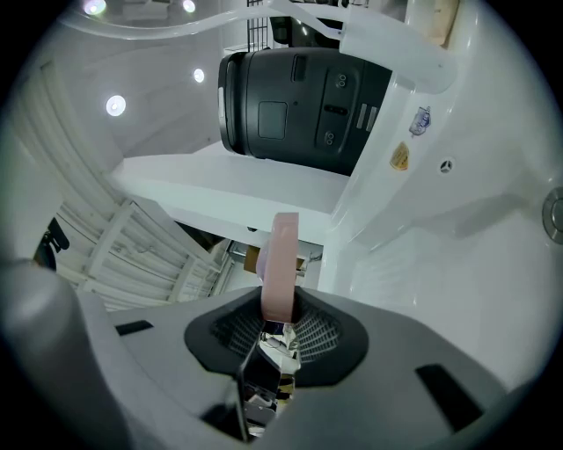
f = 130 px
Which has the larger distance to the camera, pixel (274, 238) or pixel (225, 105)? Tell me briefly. I think pixel (225, 105).
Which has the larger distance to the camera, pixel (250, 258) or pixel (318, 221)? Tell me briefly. I think pixel (250, 258).
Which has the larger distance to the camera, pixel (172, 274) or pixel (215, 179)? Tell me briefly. I think pixel (172, 274).
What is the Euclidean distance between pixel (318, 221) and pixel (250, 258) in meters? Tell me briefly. Close to 1.227 meters.
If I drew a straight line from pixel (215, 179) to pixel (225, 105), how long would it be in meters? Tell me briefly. They're about 0.330 meters apart.
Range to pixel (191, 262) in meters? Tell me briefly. 2.723 meters or so.
